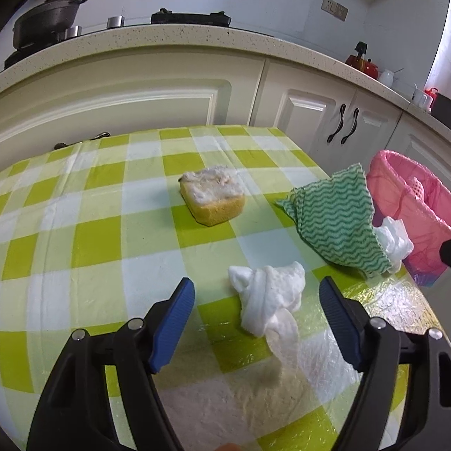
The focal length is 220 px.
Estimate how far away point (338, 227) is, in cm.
19.5
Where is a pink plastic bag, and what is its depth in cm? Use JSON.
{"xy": [432, 221], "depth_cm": 21.6}
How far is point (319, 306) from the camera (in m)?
0.181
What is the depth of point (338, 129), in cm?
54.1
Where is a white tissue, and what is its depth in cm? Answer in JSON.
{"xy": [393, 238], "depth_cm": 19.7}
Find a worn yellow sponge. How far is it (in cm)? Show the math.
Position in the image: (213, 192)
Edge pixels: (186, 203), (242, 185)
Size in pixels = sqrt((242 - 186)^2 + (203 - 185)^2) = 59 px
Real size: about 6.1 cm
Depth = focal length * real size / size in pixels = 220 * 6.1 / 59 = 22.7 cm
